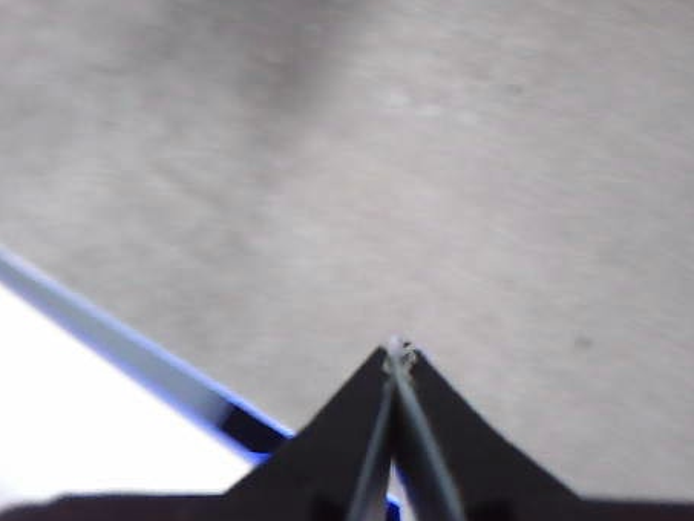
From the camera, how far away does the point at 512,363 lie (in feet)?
1.311

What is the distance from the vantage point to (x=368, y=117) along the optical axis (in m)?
0.459

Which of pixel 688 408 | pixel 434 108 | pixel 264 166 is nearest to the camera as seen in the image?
pixel 688 408

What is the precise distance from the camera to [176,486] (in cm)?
45.0

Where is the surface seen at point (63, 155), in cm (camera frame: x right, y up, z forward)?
(-20.7, 7.8, 52.6)

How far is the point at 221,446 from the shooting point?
0.447 meters

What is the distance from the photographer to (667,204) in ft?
1.278

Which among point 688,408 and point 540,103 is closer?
point 688,408

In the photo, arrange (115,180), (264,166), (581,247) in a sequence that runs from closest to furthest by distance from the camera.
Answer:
(581,247) < (264,166) < (115,180)

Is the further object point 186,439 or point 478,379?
point 186,439

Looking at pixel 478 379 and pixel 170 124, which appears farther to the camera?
pixel 170 124

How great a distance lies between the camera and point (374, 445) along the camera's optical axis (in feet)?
0.322

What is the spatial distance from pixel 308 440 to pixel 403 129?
37.5 cm

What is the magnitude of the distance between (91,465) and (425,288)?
24.5 centimetres

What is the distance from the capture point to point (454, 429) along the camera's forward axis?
96 millimetres

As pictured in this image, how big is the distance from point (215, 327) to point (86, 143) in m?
0.177

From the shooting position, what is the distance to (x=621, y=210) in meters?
0.397

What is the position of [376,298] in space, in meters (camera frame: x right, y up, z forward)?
(0.018, -0.024, 0.433)

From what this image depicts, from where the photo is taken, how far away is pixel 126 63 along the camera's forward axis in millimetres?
526

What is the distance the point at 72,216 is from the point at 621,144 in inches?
14.90

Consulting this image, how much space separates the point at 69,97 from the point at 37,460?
260mm

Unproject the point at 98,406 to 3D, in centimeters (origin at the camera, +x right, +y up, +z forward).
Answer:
(-16.3, -9.6, 47.8)

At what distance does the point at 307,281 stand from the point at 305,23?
185mm
